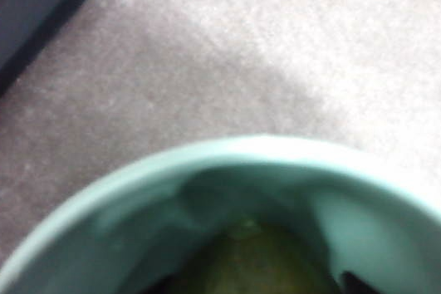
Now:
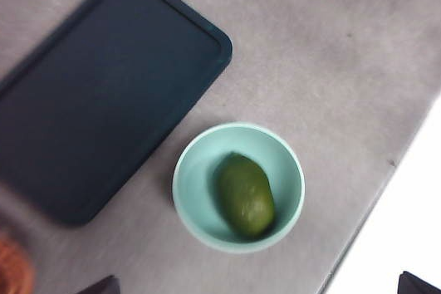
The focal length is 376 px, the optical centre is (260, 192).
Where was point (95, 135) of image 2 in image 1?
out of view
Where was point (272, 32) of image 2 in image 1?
out of view
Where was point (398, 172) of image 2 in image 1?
out of view
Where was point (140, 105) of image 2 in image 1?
out of view
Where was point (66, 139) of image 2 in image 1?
out of view
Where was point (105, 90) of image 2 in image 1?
out of view
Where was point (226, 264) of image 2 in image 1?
out of view
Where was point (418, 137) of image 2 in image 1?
out of view
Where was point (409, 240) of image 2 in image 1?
out of view
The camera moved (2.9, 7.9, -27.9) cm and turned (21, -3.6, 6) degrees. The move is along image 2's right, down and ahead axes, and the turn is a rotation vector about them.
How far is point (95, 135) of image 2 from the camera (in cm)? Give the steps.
Match in image 1: out of view, so can't triangulate
Depth ≈ 38.7 cm
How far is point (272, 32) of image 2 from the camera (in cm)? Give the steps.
Match in image 1: out of view, so can't triangulate
Depth ≈ 43.8 cm
